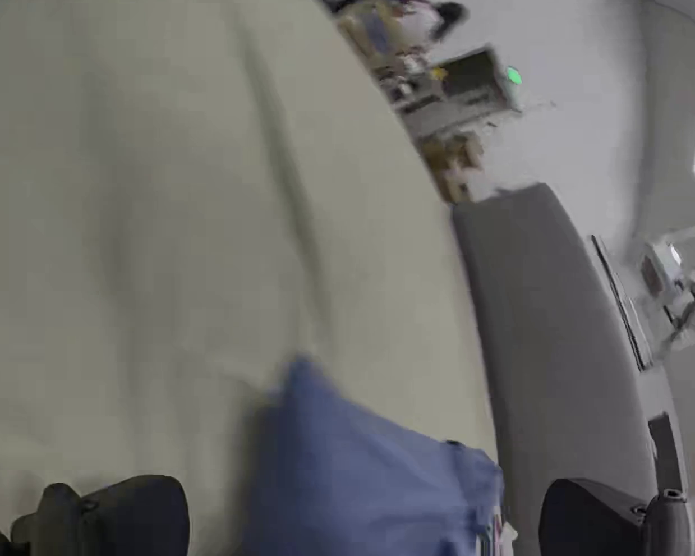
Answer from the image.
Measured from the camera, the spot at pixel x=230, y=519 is 11.9 cm away.
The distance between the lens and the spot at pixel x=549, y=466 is 68.3 cm.
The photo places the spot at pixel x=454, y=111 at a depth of 604.2 cm.
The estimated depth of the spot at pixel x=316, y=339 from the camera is 24.1 cm.
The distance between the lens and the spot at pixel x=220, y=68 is 24.0 cm.
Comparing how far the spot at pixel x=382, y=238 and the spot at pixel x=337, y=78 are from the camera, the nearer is the spot at pixel x=382, y=238.
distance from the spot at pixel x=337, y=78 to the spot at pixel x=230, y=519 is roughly 67.9 cm
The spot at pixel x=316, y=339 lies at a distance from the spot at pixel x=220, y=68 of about 25.7 cm.
